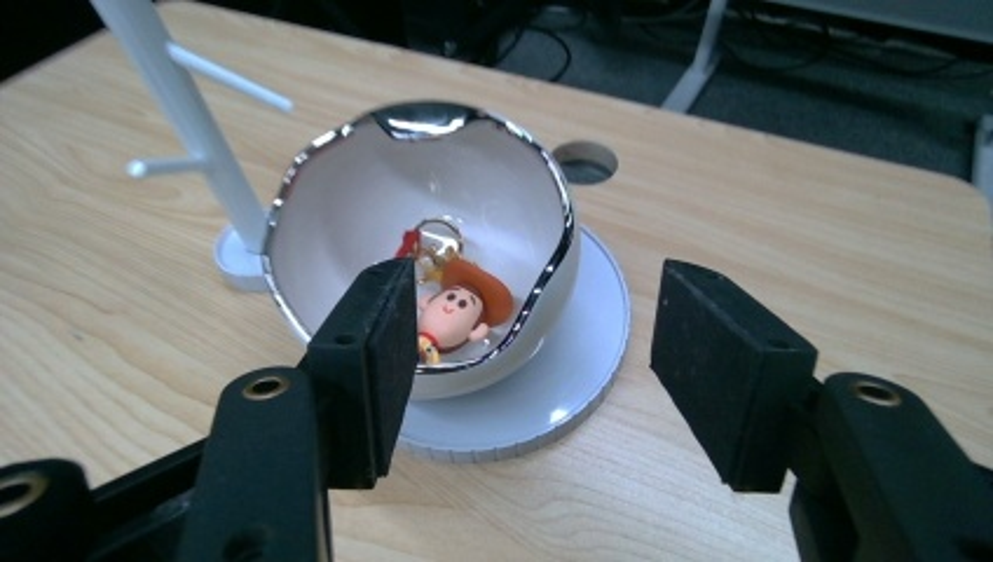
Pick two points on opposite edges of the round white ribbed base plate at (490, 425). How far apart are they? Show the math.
Physical size ≈ 13.1 cm
Edges: (450, 460), (624, 283)
Apparent size = √((624 - 450)² + (460 - 283)²) = 248 px
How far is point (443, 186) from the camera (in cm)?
27.4
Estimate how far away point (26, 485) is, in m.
0.055
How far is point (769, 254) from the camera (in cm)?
30.7
